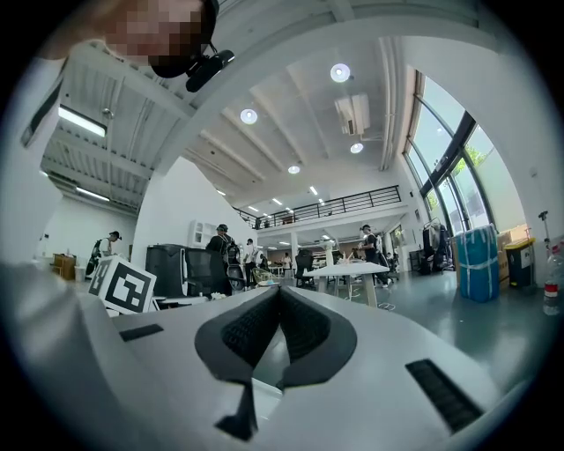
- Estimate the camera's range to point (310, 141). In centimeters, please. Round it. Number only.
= 524
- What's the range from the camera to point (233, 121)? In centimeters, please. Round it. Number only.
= 412
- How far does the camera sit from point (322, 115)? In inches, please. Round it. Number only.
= 158
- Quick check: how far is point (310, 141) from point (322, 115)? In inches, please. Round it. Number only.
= 52
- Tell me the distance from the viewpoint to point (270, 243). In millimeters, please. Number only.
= 7365
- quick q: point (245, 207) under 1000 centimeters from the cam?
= yes
